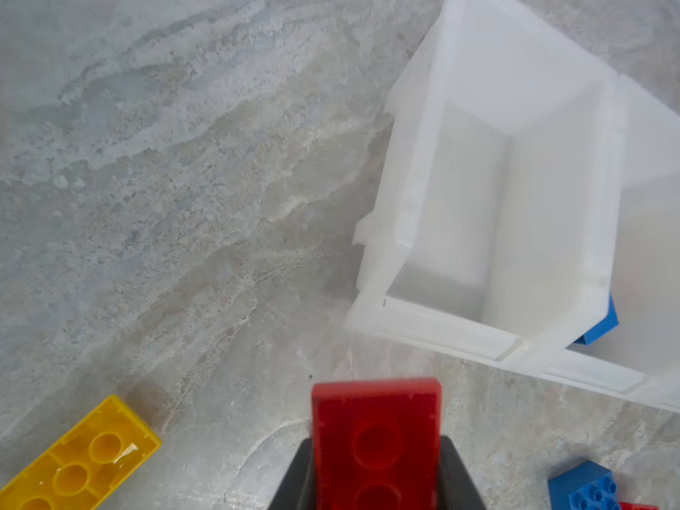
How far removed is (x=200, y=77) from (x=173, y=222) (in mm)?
83

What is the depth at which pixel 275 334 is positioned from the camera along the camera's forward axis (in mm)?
200

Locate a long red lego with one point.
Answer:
(375,454)

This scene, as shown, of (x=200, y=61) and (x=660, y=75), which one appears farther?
(x=660, y=75)

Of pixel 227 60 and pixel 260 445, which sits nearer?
pixel 260 445

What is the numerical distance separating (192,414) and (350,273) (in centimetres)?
11.5

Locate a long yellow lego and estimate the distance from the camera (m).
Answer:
(61, 479), 0.153 m

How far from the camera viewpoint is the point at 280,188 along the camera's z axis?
21.1 cm

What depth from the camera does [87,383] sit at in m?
0.177

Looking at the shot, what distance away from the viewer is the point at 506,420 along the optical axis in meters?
0.231

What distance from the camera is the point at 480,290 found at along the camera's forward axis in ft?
0.774

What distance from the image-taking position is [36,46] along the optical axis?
0.190 meters

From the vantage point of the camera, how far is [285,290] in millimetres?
204

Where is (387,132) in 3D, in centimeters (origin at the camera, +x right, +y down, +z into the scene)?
(3.5, -8.1, 23.3)

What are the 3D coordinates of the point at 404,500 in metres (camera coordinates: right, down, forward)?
(0.015, 0.053, 0.073)

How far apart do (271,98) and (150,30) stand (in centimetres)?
7.0

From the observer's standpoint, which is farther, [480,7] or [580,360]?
[580,360]

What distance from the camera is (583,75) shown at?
0.609ft

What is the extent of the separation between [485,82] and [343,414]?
0.223 metres
